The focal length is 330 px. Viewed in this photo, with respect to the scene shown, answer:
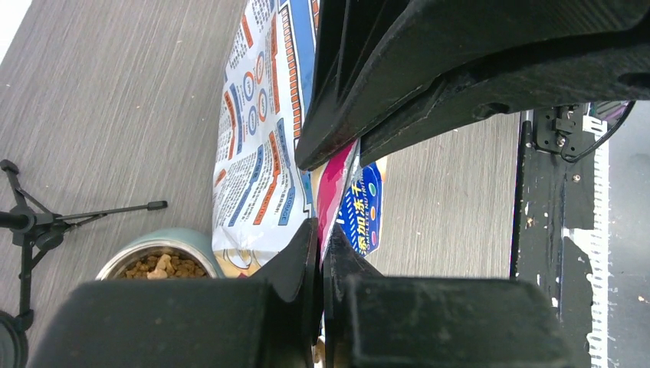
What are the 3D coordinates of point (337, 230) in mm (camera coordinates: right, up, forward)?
(5, -17, 125)

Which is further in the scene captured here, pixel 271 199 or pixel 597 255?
pixel 597 255

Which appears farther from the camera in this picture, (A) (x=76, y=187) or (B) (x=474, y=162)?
(B) (x=474, y=162)

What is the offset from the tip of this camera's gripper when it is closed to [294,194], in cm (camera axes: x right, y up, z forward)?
(-1.5, 1.3, 5.1)

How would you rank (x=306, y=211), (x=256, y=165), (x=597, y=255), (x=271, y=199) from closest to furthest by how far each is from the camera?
(x=306, y=211)
(x=271, y=199)
(x=256, y=165)
(x=597, y=255)

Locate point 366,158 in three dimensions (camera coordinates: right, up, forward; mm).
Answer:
(15, 10, 124)

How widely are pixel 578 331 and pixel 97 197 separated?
62.6 cm

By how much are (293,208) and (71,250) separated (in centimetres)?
34.1

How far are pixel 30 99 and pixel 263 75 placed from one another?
372mm

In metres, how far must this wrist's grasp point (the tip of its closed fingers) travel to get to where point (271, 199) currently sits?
0.08

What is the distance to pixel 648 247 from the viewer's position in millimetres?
457

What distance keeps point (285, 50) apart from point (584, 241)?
0.48 metres

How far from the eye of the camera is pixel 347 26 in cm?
10.7

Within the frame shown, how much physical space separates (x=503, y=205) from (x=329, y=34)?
0.41m

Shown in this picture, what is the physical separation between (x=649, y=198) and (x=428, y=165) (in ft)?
1.08

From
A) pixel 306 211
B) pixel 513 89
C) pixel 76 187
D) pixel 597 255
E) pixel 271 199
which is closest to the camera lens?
pixel 513 89

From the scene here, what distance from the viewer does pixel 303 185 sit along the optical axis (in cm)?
19.2

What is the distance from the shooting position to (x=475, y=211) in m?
0.45

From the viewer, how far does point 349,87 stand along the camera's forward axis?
11.3 centimetres

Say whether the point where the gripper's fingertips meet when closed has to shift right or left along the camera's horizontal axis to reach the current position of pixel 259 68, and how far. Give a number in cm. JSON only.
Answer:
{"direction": "left", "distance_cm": 4.8}

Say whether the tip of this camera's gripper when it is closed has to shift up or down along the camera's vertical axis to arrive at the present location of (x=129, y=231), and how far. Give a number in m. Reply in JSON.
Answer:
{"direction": "down", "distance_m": 0.037}

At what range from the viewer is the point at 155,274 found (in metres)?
0.35

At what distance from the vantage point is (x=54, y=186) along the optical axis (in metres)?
0.40

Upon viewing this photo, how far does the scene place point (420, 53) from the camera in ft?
0.24

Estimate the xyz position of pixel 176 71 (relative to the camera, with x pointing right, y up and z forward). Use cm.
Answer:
(-20.1, 15.3, 44.6)

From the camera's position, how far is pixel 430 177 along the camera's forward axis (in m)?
0.45
